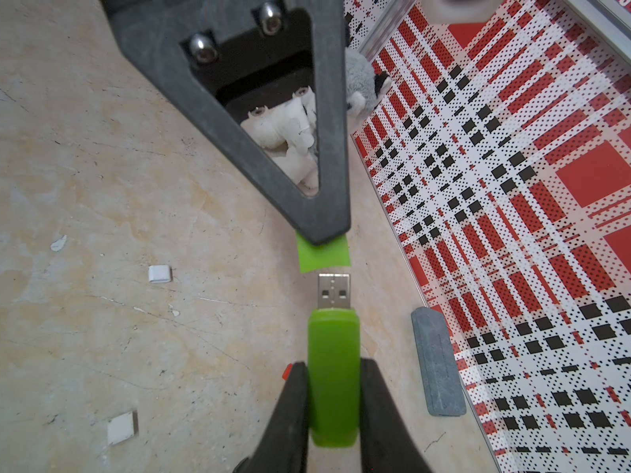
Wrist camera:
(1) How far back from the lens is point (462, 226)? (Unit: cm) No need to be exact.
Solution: 54 centimeters
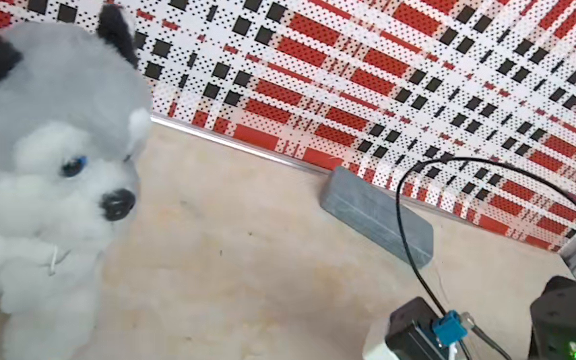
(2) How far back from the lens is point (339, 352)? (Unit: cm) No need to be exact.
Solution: 47 centimeters
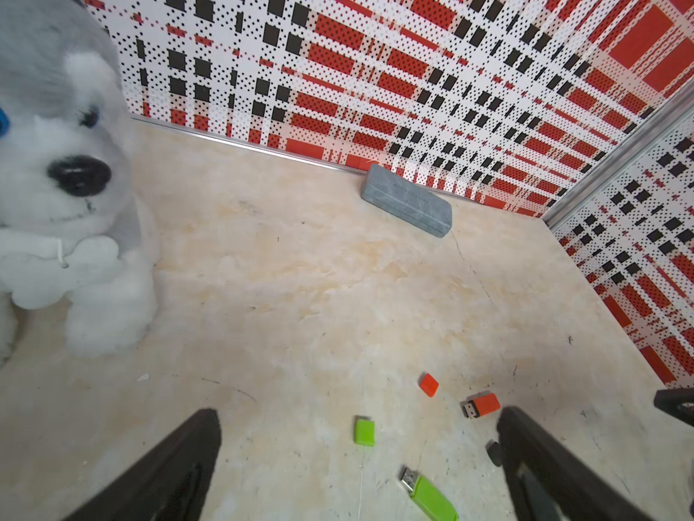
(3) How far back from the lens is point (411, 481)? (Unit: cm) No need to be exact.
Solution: 26 centimeters
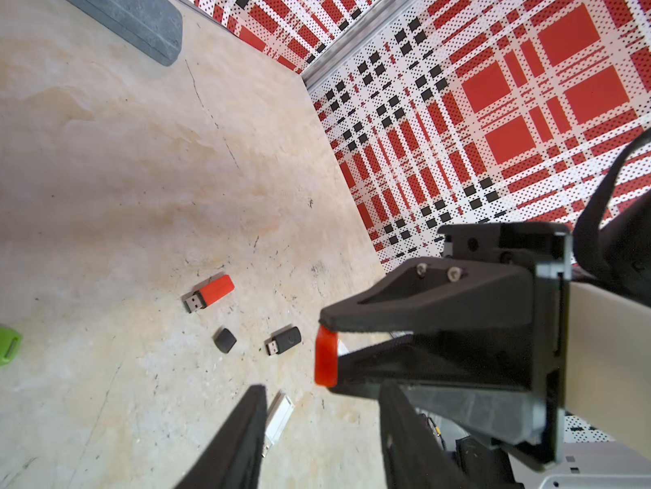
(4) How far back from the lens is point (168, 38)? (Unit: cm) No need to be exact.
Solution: 29 centimeters
